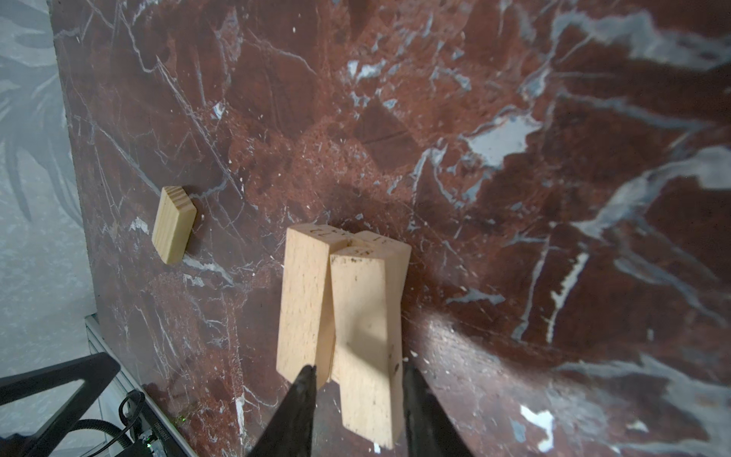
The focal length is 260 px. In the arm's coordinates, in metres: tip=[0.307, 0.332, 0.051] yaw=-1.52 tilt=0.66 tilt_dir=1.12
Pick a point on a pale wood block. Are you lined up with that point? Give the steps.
Pale wood block: at (369, 269)
Where the gripper would land if lowered straight down: (367, 361)
Gap right in the image: about 0.000 m
Gap up in the image: about 0.036 m
Image right, in the arm's axes = (cos(yaw), sin(yaw)) = (cos(-1.52), sin(-1.52)) = (0.051, -0.999)
Image up, in the arm's axes = (-sin(yaw), cos(yaw)) = (0.999, 0.051)
Move = gap right * image right + gap up * image up = 0.000 * (0.051, -0.999) + 0.036 * (0.999, 0.051) = (0.036, 0.002) m
Target = tip + move = (0.307, 0.332) + (0.036, 0.002) = (0.343, 0.334) m
Distance to move = sqrt(0.036^2 + 0.002^2) = 0.036 m
Lined up (within 0.02 m)? 0.036 >= 0.02, so no
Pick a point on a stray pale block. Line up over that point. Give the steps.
Stray pale block: at (176, 211)
Where the gripper would land if lowered straight down: (367, 361)
Gap right in the image: about -0.180 m
Gap up in the image: about 0.046 m
Image right, in the arm's axes = (cos(yaw), sin(yaw)) = (cos(-1.52), sin(-1.52)) = (0.051, -0.999)
Image up, in the arm's axes = (-sin(yaw), cos(yaw)) = (0.999, 0.051)
Move = gap right * image right + gap up * image up = -0.180 * (0.051, -0.999) + 0.046 * (0.999, 0.051) = (0.037, 0.182) m
Target = tip + move = (0.307, 0.332) + (0.037, 0.182) = (0.344, 0.514) m
Distance to move = sqrt(0.037^2 + 0.182^2) = 0.186 m
Lined up to begin with (within 0.02 m)? 0.186 >= 0.02, so no
